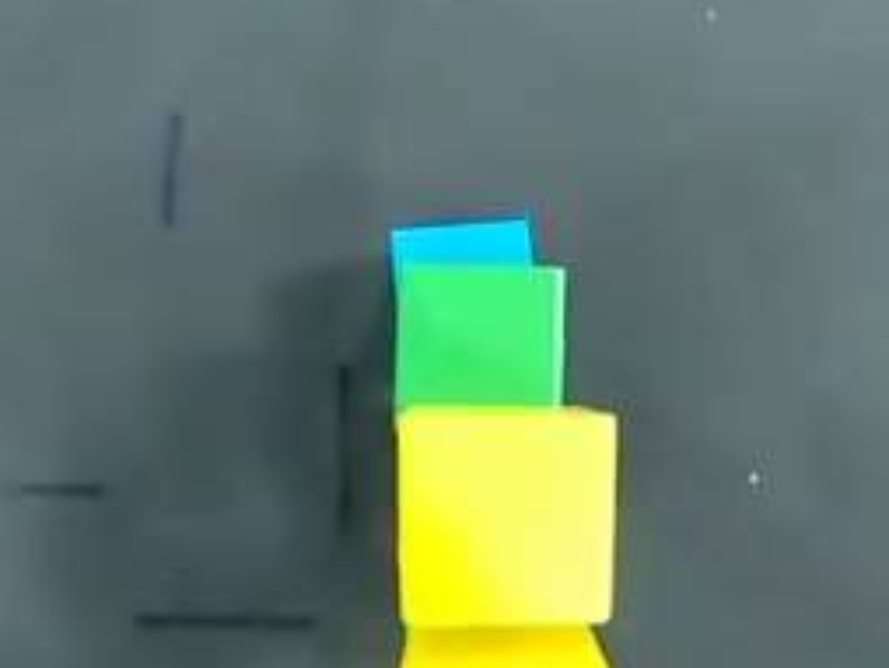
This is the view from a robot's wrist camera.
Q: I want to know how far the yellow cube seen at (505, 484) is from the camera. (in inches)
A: 4.0 inches
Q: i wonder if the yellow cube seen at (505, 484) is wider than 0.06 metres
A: No
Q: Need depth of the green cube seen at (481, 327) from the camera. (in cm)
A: 13.0 centimetres
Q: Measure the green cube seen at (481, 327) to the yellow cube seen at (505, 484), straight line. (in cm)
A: 3.8 centimetres
